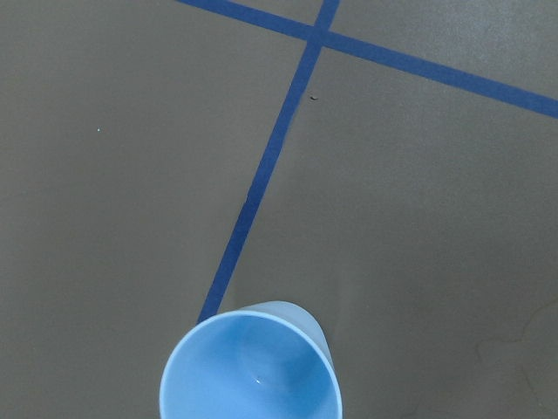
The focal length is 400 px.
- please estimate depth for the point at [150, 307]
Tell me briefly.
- The scene depth at the point at [150, 307] is 26 centimeters.
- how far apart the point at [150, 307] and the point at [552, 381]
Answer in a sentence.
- The direct distance between the point at [150, 307] and the point at [552, 381] works out to 24 centimeters.
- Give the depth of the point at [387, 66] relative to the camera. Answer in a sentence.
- The camera sees the point at [387, 66] at a depth of 25 centimeters.
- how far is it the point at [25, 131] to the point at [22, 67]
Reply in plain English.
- Straight-line distance, the point at [25, 131] to the point at [22, 67]: 5 centimeters.
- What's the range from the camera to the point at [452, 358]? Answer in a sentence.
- The point at [452, 358] has a depth from the camera of 23 centimeters.
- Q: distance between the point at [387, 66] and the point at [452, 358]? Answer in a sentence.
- The distance separating the point at [387, 66] and the point at [452, 358] is roughly 18 centimeters.
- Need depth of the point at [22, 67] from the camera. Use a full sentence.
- The distance between the camera and the point at [22, 67] comes out to 29 centimeters.
